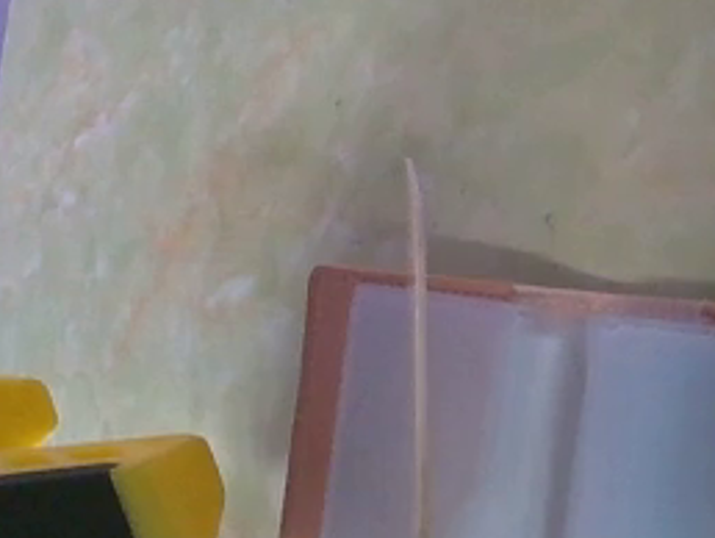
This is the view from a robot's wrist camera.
Prompt: Which one is more distant from the lens: the spot at pixel (x=489, y=303) or the spot at pixel (x=145, y=137)?
Response: The spot at pixel (x=145, y=137)

Prompt: Which one is more distant from the lens: the spot at pixel (x=145, y=73) or the spot at pixel (x=572, y=106)?
Response: The spot at pixel (x=145, y=73)

Prompt: Which one is more distant from the lens: the spot at pixel (x=181, y=59) or the spot at pixel (x=683, y=59)?
Response: The spot at pixel (x=181, y=59)

